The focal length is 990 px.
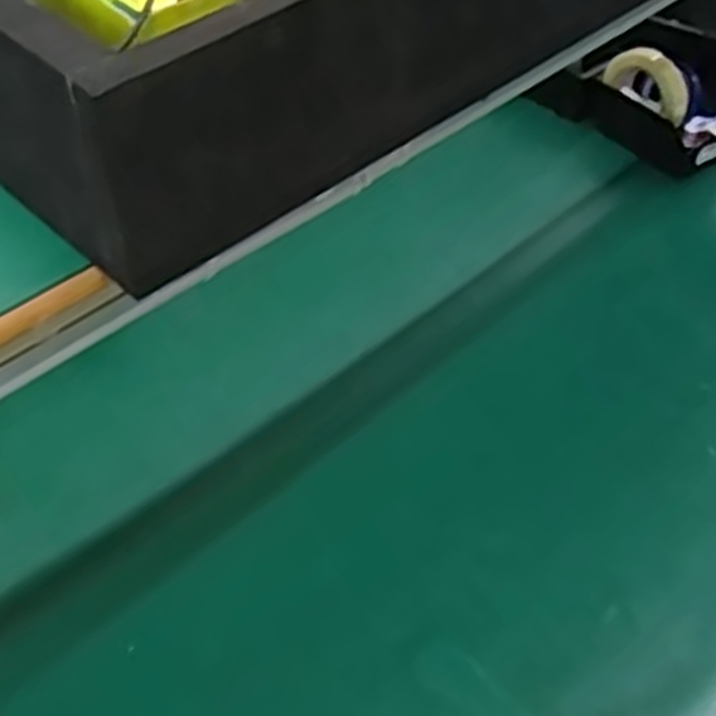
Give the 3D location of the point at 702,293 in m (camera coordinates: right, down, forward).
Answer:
(0.395, -0.075, 1.133)

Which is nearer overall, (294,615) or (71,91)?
(71,91)

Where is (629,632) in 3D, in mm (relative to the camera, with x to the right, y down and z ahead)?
(228, 228, 856)

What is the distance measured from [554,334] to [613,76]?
43.2cm

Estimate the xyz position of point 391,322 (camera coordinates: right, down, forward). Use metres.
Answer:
(0.038, -0.042, 1.126)

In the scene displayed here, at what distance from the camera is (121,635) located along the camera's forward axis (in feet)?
2.765

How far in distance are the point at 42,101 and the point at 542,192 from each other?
92.1 centimetres

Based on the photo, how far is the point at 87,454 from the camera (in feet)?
3.232

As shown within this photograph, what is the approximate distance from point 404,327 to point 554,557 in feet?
1.097

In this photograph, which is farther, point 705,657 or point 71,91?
point 705,657

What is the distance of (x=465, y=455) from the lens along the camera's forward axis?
95.7cm

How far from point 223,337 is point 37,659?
356 millimetres

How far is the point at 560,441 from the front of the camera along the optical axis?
982 mm

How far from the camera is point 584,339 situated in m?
1.087

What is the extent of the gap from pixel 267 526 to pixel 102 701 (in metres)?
0.195

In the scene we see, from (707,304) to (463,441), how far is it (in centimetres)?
36.3

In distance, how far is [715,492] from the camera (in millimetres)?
955

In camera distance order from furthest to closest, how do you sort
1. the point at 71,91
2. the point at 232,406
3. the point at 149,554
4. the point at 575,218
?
the point at 575,218 → the point at 232,406 → the point at 149,554 → the point at 71,91

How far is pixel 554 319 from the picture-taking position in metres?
1.118

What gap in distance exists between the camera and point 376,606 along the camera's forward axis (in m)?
0.855

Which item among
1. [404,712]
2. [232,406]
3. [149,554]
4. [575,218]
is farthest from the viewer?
[575,218]

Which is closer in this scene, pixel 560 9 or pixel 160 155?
pixel 160 155

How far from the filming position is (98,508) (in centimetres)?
96.4
